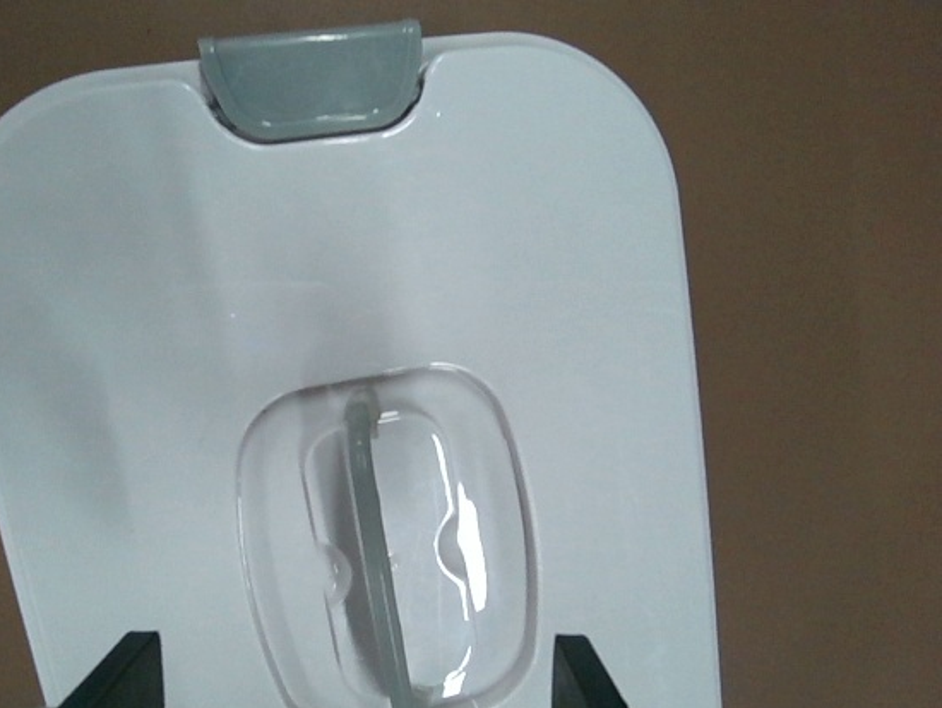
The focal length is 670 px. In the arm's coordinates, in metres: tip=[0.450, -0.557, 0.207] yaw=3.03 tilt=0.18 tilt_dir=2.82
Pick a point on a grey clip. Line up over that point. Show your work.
Grey clip: at (338, 81)
Where the gripper would land: (336, 578)
Offset right in the picture: about 0.005 m
Offset up in the picture: about 0.155 m
Picture right, in the arm's axes = (cos(yaw), sin(yaw)) = (cos(3.03), sin(3.03)) = (-0.994, 0.111)
Picture up, in the arm's axes = (-sin(yaw), cos(yaw)) = (-0.111, -0.994)
Move = offset right * picture right + offset up * picture up = 0.005 * (-0.994, 0.111) + 0.155 * (-0.111, -0.994) = (-0.022, -0.154) m
New position = tip + move = (0.450, -0.557) + (-0.022, -0.154) = (0.428, -0.711) m
Length of the move = sqrt((-0.022)^2 + (-0.154)^2) = 0.156 m
Already lined up (within 0.02 m)? 0.156 >= 0.02, so no
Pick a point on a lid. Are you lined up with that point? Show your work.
Lid: at (334, 410)
Where the gripper would land: (336, 578)
Offset right in the picture: about 0.002 m
Offset up in the picture: about 0.058 m
Picture right, in the arm's axes = (cos(yaw), sin(yaw)) = (cos(3.03), sin(3.03)) = (-0.994, 0.111)
Picture up, in the arm's axes = (-sin(yaw), cos(yaw)) = (-0.111, -0.994)
Move = offset right * picture right + offset up * picture up = 0.002 * (-0.994, 0.111) + 0.058 * (-0.111, -0.994) = (-0.008, -0.057) m
New position = tip + move = (0.450, -0.557) + (-0.008, -0.057) = (0.442, -0.614) m
Length of the move = sqrt((-0.008)^2 + (-0.057)^2) = 0.058 m
Lined up (within 0.02 m)? 0.058 >= 0.02, so no
